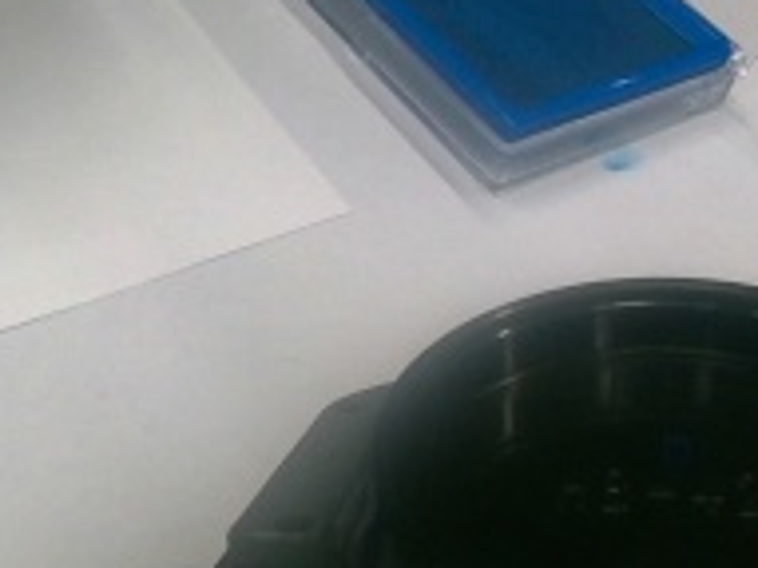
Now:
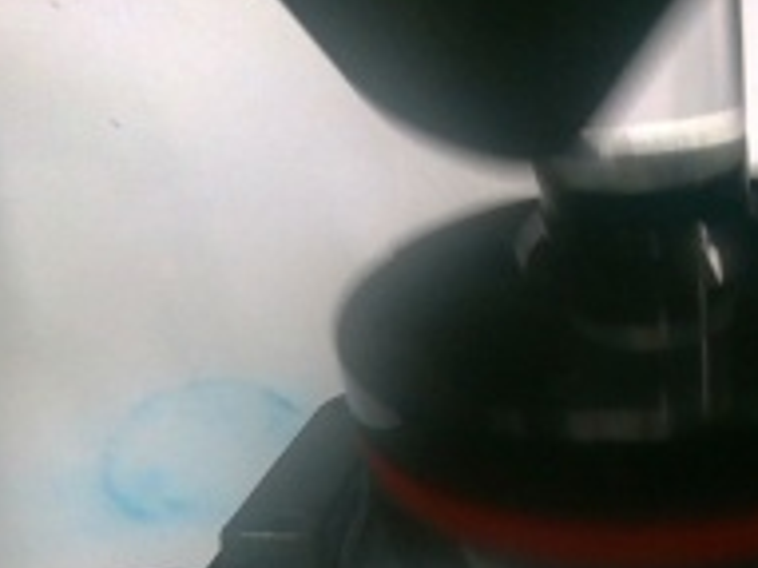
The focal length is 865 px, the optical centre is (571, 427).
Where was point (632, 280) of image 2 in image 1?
out of view
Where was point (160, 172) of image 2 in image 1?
out of view
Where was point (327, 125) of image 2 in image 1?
out of view
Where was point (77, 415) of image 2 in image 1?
out of view
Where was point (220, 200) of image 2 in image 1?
out of view
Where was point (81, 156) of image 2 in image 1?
out of view
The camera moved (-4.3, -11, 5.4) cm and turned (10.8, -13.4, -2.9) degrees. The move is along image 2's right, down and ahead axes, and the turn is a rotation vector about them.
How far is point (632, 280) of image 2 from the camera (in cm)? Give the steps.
Match in image 1: out of view, so can't triangulate
Depth ~ 7.8 cm
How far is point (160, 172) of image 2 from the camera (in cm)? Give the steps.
Match in image 1: out of view, so can't triangulate
Depth ~ 26.5 cm
